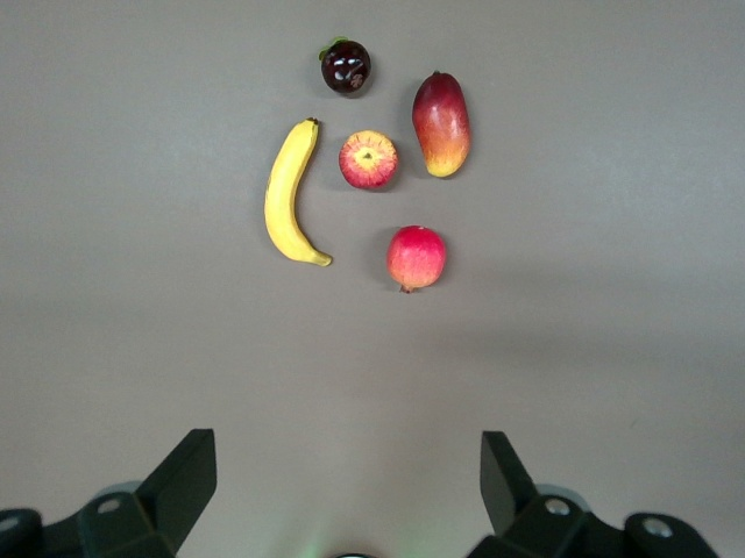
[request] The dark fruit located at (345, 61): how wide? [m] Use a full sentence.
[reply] The true width of the dark fruit located at (345, 61) is 0.061 meters.
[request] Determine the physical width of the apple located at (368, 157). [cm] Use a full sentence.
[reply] To grasp the apple located at (368, 157), the gripper must open about 7.0 centimeters.
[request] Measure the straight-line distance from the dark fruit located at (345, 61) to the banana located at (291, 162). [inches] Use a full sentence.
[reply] The straight-line distance between the dark fruit located at (345, 61) and the banana located at (291, 162) is 5.4 inches.
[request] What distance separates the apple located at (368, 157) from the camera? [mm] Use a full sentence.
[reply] The apple located at (368, 157) lies at roughly 541 millimeters from the camera.
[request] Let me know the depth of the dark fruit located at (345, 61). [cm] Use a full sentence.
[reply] The range from the camera to the dark fruit located at (345, 61) is 53.7 centimeters.
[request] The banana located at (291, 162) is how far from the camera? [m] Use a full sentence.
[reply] The banana located at (291, 162) sits 0.575 meters from the camera.
